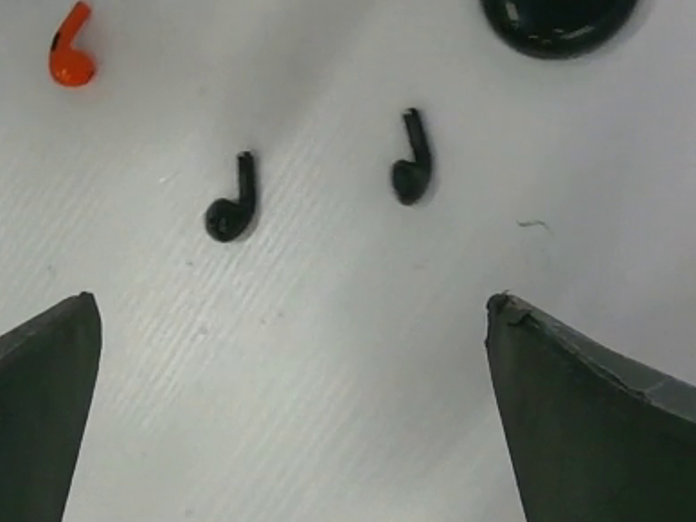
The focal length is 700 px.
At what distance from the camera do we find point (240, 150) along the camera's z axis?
247 mm

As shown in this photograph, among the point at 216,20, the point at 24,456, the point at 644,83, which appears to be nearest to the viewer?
the point at 24,456

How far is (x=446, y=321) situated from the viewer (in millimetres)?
238

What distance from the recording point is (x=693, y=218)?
0.22 metres

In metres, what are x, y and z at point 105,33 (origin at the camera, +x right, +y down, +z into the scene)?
(-0.092, -0.086, 0.255)

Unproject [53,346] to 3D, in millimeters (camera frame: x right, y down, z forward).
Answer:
(-50, 15, 117)

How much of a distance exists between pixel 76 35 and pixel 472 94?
0.490 ft

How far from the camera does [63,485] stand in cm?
12.5

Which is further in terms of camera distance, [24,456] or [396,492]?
[396,492]

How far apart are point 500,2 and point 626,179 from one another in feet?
0.22

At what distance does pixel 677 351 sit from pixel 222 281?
0.15 metres

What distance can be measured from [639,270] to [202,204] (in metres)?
0.15

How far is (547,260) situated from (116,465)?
0.17m

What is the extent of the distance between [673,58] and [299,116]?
12.1 centimetres

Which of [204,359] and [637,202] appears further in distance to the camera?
[204,359]

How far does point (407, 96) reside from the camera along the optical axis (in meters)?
0.24

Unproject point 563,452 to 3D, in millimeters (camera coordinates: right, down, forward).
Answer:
(33, 29, 111)

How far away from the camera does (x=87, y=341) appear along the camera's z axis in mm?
138

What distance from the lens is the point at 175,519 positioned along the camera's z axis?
0.26 m

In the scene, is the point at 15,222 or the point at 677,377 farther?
the point at 15,222

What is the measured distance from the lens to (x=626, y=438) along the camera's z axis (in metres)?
0.09

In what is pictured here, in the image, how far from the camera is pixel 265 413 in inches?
9.82

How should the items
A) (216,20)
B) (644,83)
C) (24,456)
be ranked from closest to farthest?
(24,456) < (644,83) < (216,20)
